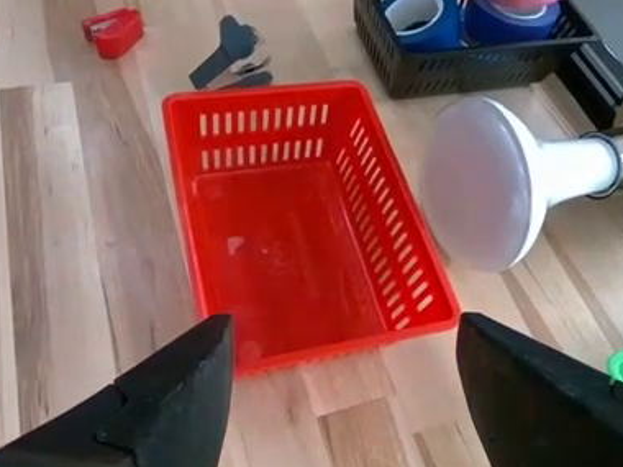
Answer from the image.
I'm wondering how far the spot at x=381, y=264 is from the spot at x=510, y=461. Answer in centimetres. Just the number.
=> 21
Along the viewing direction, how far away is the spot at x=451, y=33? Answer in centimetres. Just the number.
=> 37
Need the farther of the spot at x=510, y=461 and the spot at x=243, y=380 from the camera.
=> spot at x=243, y=380
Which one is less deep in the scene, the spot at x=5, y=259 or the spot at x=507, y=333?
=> spot at x=507, y=333
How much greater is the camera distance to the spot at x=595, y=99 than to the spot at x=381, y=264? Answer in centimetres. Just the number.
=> 11
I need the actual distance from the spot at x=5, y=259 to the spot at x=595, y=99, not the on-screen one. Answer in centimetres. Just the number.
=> 41
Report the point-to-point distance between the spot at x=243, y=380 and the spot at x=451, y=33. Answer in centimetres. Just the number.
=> 27
